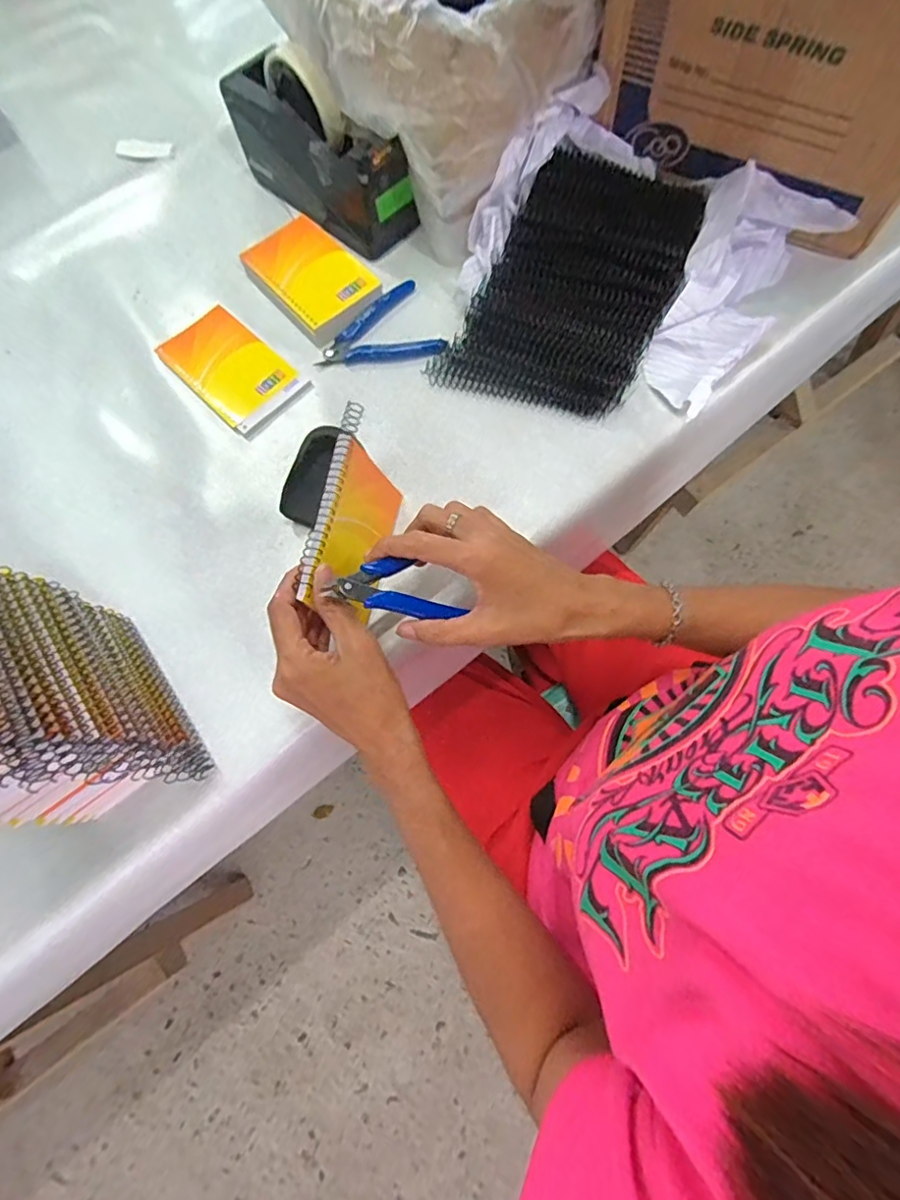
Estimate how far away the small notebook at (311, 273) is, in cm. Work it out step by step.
Edges: (267, 236), (350, 321)
Physical span ≈ 11.8 cm
Apparent span = √((350 - 267)² + (321 - 236)²) = 119 px
Focal length ≈ 560 px
Depth = focal length × physical span / apparent span = 560 × 11.8 / 119 = 55.5 cm
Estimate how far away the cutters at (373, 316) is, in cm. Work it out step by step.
Edges: (318, 363), (447, 342)
Physical span ≈ 12.7 cm
Apparent span = √((447 - 318)² + (363 - 342)²) = 131 px
Depth = focal length × physical span / apparent span = 560 × 12.7 / 131 = 54.3 cm
